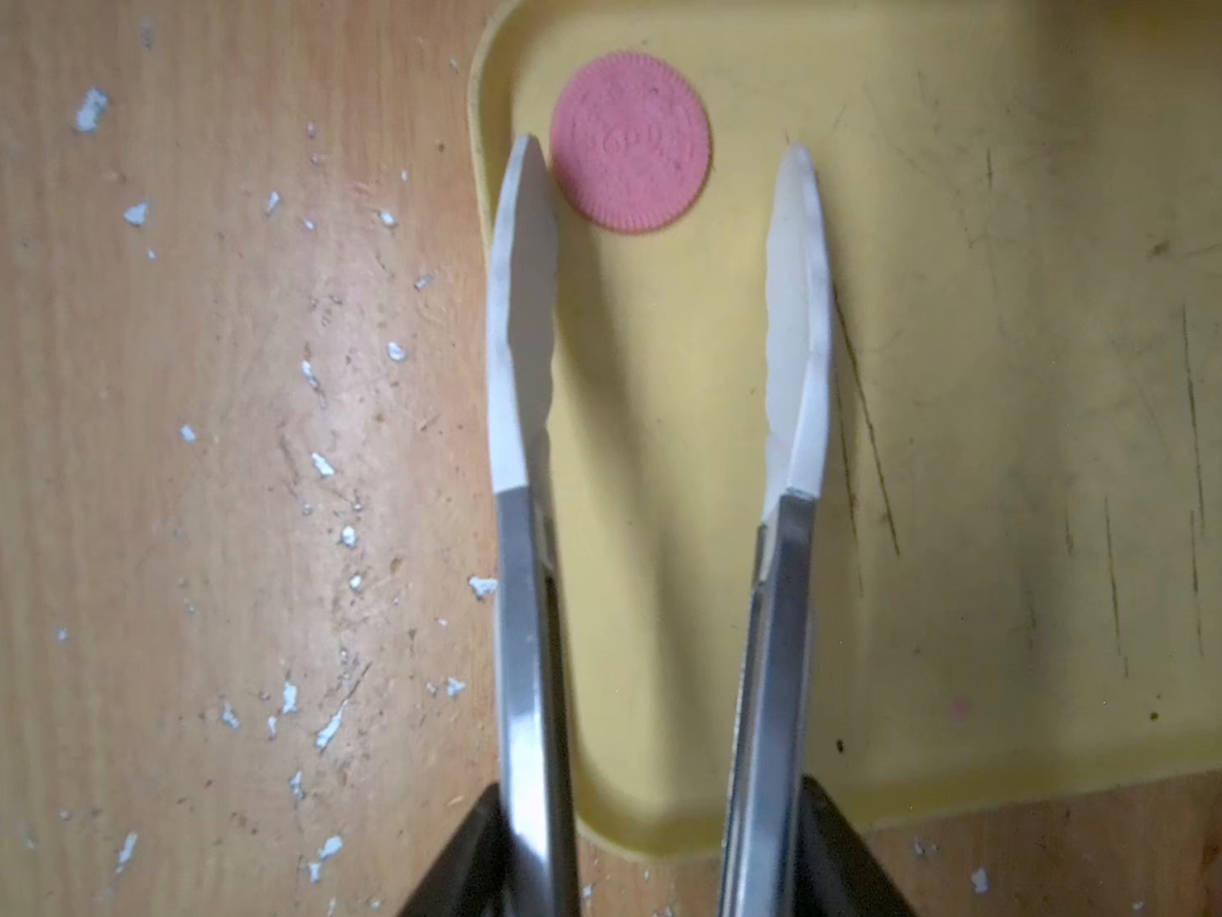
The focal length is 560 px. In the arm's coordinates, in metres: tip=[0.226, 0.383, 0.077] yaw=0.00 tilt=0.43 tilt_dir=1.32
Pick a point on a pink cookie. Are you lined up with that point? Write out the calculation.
Pink cookie: at (629, 126)
Where the gripper would land: (614, 667)
Gap right in the picture ≈ 0.004 m
Gap up in the picture ≈ 0.140 m
Picture right, in the arm's axes = (cos(yaw), sin(yaw)) = (cos(0.00), sin(0.00)) = (1.000, 0.000)
Picture up, in the arm's axes = (-sin(yaw), cos(yaw)) = (0.000, 1.000)
Move = gap right · picture right + gap up · picture up = 0.004 · (1.000, 0.000) + 0.140 · (0.000, 1.000) = (0.004, 0.140) m
Goal = tip + move = (0.226, 0.383) + (0.004, 0.140) = (0.230, 0.523) m
Length of the move = √(0.004² + 0.140²) = 0.140 m
Lined up (within 0.02 m)? 0.140 ≥ 0.02, so no
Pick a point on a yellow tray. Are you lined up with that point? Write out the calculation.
Yellow tray: at (1126, 222)
Where the gripper would land: (614, 667)
Gap right in the picture ≈ 0.153 m
Gap up in the picture ≈ 0.123 m
Picture right, in the arm's axes = (cos(yaw), sin(yaw)) = (cos(0.00), sin(0.00)) = (1.000, 0.000)
Picture up, in the arm's axes = (-sin(yaw), cos(yaw)) = (0.000, 1.000)
Move = gap right · picture right + gap up · picture up = 0.153 · (1.000, 0.000) + 0.123 · (0.000, 1.000) = (0.153, 0.123) m
Goal = tip + move = (0.226, 0.383) + (0.153, 0.123) = (0.379, 0.506) m
Length of the move = √(0.153² + 0.123²) = 0.196 m
Lined up (within 0.02 m)? 0.196 ≥ 0.02, so no
